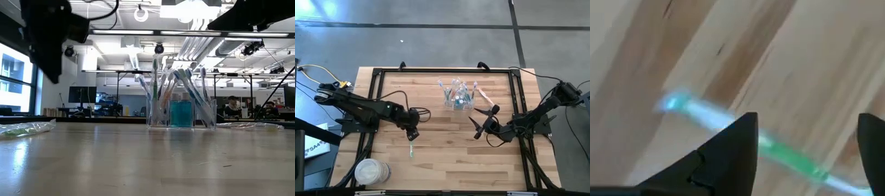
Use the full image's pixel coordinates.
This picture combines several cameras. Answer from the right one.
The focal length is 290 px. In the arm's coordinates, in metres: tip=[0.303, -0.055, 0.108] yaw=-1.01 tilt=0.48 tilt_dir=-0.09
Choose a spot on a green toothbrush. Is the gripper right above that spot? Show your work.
Green toothbrush: pixel (770, 148)
Going straight down, the gripper lands at: (753, 108)
Gap right in the picture ≈ 0.012 m
Gap up in the picture ≈ -0.029 m
Picture right, in the arm's axes = (cos(yaw), sin(yaw)) = (cos(-1.01), sin(-1.01)) = (0.532, -0.847)
Picture up, in the arm's axes = (-sin(yaw), cos(yaw)) = (0.847, 0.532)
Move = gap right * picture right + gap up * picture up = 0.012 * (0.532, -0.847) + (-0.029) * (0.847, 0.532) = (-0.018, -0.026) m
Target = tip + move = (0.303, -0.055) + (-0.018, -0.026) = (0.285, -0.081) m
Length of the move = sqrt((-0.018)^2 + (-0.026)^2) = 0.032 m
Lined up (within 0.02 m)? 0.032 >= 0.02, so no
